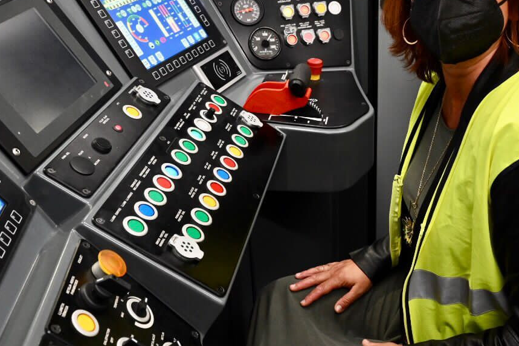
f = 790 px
What is the depth value of the black face mask @ 455,22, in metres? Answer in JSON.
Answer:
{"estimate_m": 1.16}
What is the depth value of the red control lever @ 281,93, in metres? Answer in JSON.
Answer:
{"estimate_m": 1.63}
What is the depth value of the black display screen @ 19,72, in metres? Answer in JSON.
Answer:
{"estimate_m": 1.24}
What is the depth value of the spot at 104,314, in metres? Answer in JSON.
Answer:
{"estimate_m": 1.00}
What is the depth value of the gold necklace @ 422,185, in metres? Answer in JSON.
Answer:
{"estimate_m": 1.32}
What is the depth value of the spot at 483,212, in metres? Answer in JSON.
Answer:
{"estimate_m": 1.06}
Depth ordering question: the spot at 234,42 in front of the spot at 20,92 relative to the camera? Answer in JSON.
Answer:
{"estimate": false}
